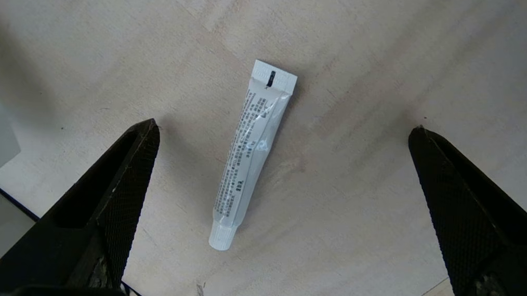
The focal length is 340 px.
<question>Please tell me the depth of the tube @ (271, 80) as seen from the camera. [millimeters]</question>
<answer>Close to 116 mm.</answer>
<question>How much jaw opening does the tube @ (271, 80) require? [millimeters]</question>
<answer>14 mm</answer>
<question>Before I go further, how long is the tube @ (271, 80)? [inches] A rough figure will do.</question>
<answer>That's around 3 in.</answer>
